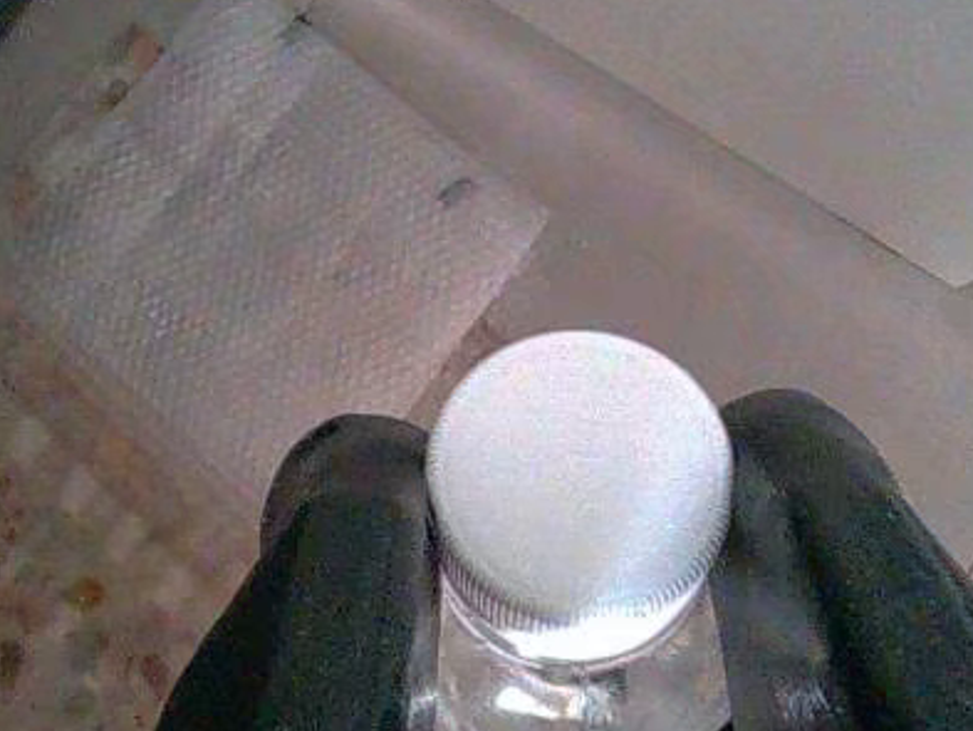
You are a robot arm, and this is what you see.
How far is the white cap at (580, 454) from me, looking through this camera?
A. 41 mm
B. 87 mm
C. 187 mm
B.
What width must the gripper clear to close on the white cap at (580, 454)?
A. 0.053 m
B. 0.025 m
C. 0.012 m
B.
